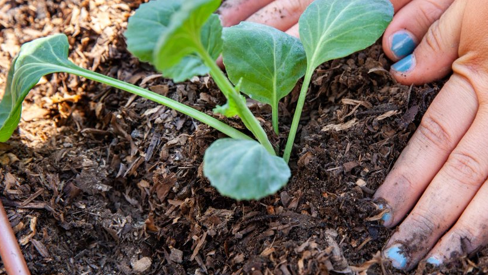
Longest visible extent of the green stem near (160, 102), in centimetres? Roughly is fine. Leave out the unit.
7
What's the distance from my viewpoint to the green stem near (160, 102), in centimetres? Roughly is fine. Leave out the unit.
23
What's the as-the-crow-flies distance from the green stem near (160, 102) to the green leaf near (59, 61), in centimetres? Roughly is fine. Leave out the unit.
5
